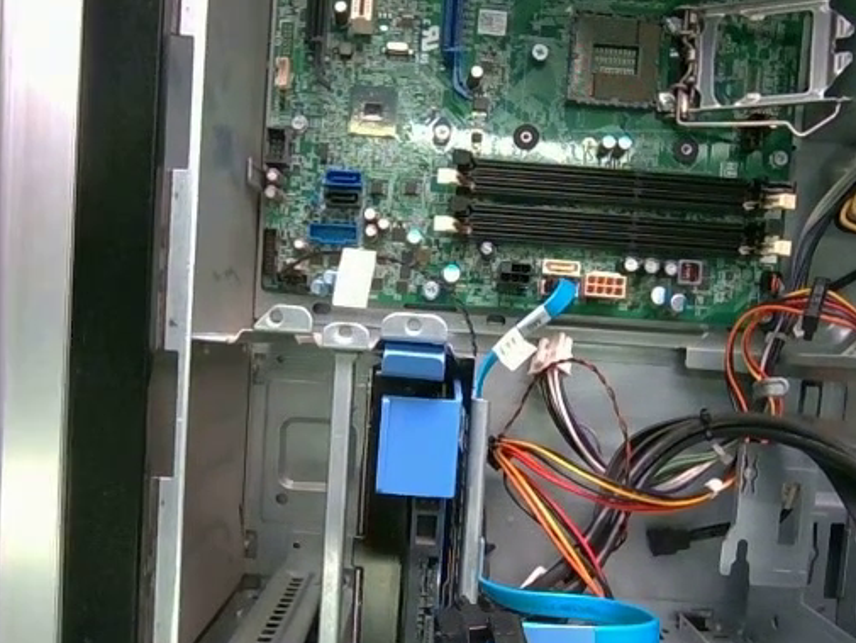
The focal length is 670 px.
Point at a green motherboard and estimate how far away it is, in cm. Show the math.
Location: (468, 128)
Endpoints: (268, 119), (791, 148)
Apparent size = √((791 − 268)² + (148 − 119)²) = 524 px
True size ≈ 24.2 cm
Depth = focal length × true size ÷ apparent size = 670 × 24.2 ÷ 524 = 30.9 cm
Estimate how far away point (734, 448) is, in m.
0.30
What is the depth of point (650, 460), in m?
0.28
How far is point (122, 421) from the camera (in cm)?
15.9
